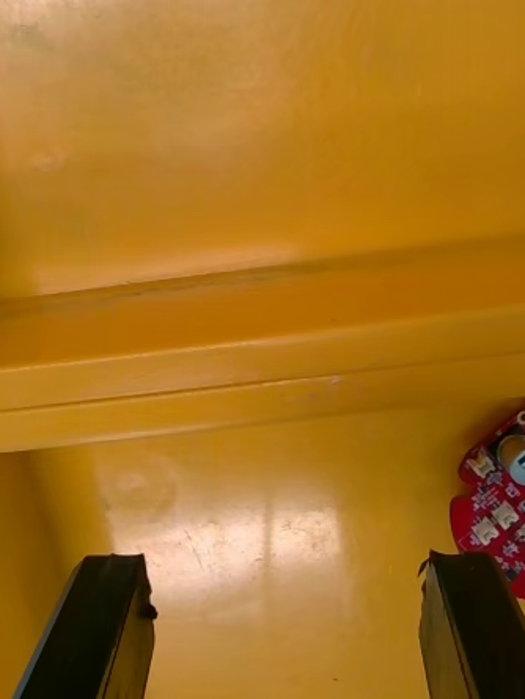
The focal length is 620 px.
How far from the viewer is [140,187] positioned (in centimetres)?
24.0

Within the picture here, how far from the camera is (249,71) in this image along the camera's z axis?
219 millimetres

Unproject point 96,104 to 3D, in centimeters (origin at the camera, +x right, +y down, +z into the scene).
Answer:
(-6.3, -9.3, 22.8)

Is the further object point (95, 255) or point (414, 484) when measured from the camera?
point (414, 484)

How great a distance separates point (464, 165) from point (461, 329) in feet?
0.251

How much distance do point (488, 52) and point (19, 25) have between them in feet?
0.565

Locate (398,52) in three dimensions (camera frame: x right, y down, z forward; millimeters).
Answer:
(49, -107, 211)

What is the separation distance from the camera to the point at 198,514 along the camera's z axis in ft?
0.977

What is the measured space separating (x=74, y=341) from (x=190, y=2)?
12.8 centimetres

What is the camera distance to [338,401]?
0.199 meters

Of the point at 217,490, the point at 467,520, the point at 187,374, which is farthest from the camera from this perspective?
the point at 217,490

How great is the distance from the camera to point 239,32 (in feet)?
0.700

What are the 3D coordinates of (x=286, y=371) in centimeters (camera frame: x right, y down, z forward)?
(0.8, 0.7, 19.6)

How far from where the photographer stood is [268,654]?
328mm

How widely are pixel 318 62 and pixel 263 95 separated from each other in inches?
0.92

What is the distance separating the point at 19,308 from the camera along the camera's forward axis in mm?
257

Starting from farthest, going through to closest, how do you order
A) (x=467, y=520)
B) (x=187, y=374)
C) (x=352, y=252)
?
1. (x=467, y=520)
2. (x=352, y=252)
3. (x=187, y=374)

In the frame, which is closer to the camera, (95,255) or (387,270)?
(387,270)

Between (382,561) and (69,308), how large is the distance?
18.3 centimetres

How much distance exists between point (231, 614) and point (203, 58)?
0.258 metres

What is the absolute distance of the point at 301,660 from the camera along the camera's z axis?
1.074 feet

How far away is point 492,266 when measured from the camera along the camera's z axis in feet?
0.700

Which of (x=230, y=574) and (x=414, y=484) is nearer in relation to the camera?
(x=414, y=484)
